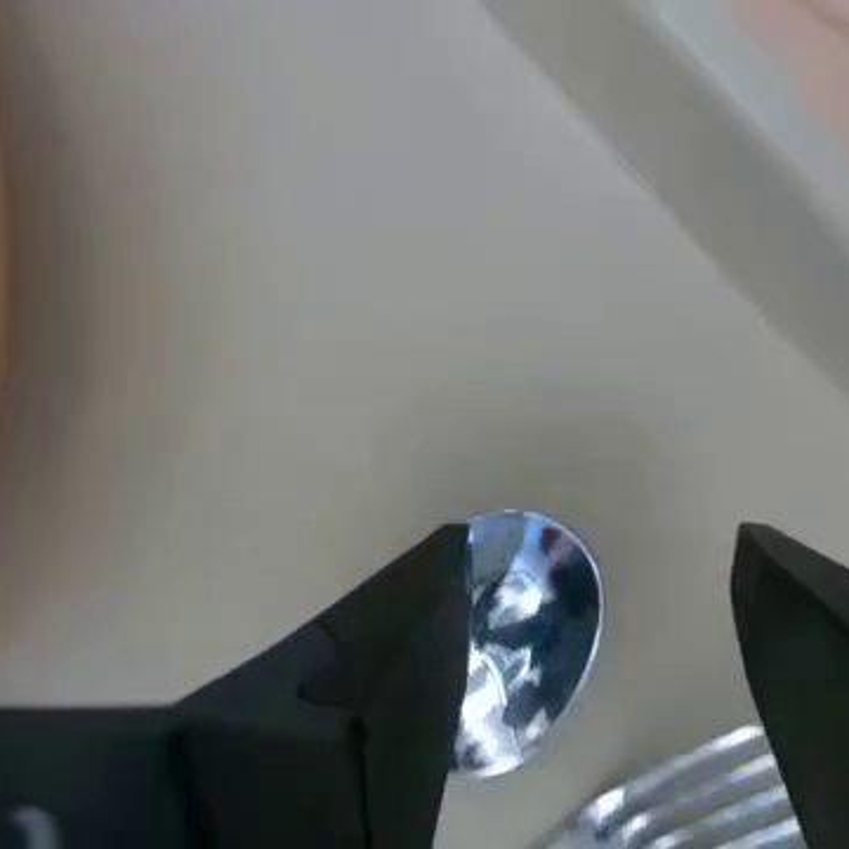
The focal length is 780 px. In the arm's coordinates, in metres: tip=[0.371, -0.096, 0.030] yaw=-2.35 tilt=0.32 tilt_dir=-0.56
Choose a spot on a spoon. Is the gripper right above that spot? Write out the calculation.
Spoon: at (520, 635)
Spot straight below the gripper: (598, 526)
Gap right in the image ≈ -0.014 m
Gap up in the image ≈ -0.019 m
Image right, in the arm's axes = (cos(yaw), sin(yaw)) = (cos(-2.35), sin(-2.35)) = (-0.703, -0.711)
Image up, in the arm's axes = (-sin(yaw), cos(yaw)) = (0.711, -0.703)
Move = gap right × image right + gap up × image up = -0.014 × (-0.703, -0.711) + (-0.019) × (0.711, -0.703) = (-0.004, 0.023) m
Target = tip + move = (0.371, -0.096) + (-0.004, 0.023) = (0.367, -0.073) m
Distance to move = √((-0.004)² + 0.023²) = 0.023 m
Lined up (within 0.02 m)? 0.023 ≥ 0.02, so no
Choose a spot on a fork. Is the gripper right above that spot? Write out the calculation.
Fork: at (694, 791)
Spot straight below the gripper: (598, 526)
Gap right in the image ≈ 0.019 m
Gap up in the image ≈ -0.050 m
Image right, in the arm's axes = (cos(yaw), sin(yaw)) = (cos(-2.35), sin(-2.35)) = (-0.703, -0.711)
Image up, in the arm's axes = (-sin(yaw), cos(yaw)) = (0.711, -0.703)
Move = gap right × image right + gap up × image up = 0.019 × (-0.703, -0.711) + (-0.050) × (0.711, -0.703) = (-0.049, 0.022) m
Target = tip + move = (0.371, -0.096) + (-0.049, 0.022) = (0.322, -0.074) m
Distance to move = √((-0.049)² + 0.022²) = 0.054 m
Lined up (within 0.02 m)? 0.054 ≥ 0.02, so no
